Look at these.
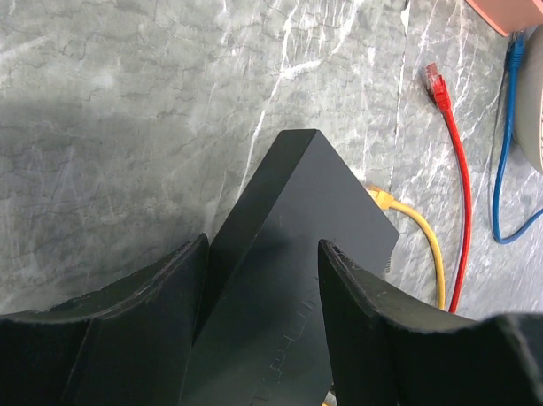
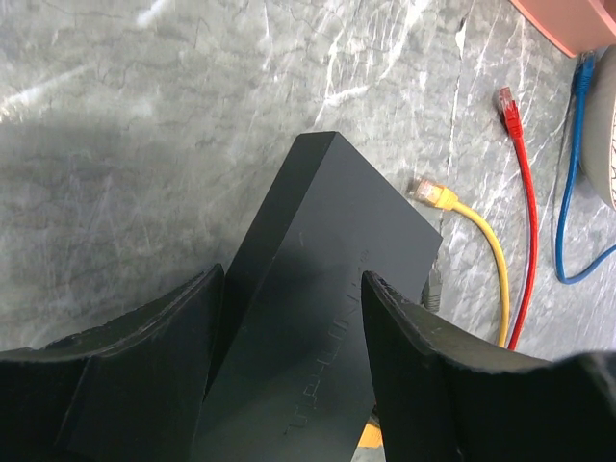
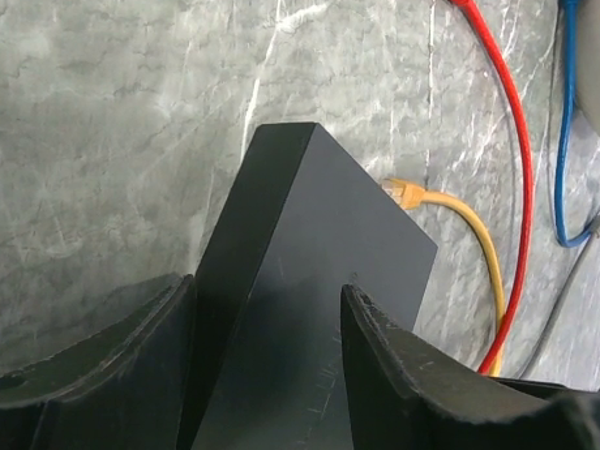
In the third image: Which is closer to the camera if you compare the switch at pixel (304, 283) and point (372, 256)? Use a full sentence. In the depth comparison of the switch at pixel (304, 283) and point (372, 256), the closer one is the switch at pixel (304, 283).
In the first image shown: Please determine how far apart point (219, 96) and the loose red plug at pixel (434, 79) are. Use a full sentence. Taking depth into account, point (219, 96) and the loose red plug at pixel (434, 79) are 18.2cm apart.
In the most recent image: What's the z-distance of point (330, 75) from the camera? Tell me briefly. The range from the camera to point (330, 75) is 19.8cm.
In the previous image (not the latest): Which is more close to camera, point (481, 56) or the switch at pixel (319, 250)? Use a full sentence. Between the switch at pixel (319, 250) and point (481, 56), the nearer to the camera turns out to be the switch at pixel (319, 250).
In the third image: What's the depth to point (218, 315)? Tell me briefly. The scene depth at point (218, 315) is 14.2cm.
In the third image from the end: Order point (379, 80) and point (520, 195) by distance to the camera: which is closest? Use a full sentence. Between point (379, 80) and point (520, 195), the one that comes first in depth is point (379, 80).
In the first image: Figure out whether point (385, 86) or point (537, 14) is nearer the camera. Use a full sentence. Of point (537, 14) and point (385, 86), nearest the camera position is point (385, 86).
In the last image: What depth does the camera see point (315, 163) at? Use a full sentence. Judging by eye, point (315, 163) is 15.5cm from the camera.
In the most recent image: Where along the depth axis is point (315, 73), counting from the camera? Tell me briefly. Point (315, 73) lies at roughly 19.2cm from the camera.
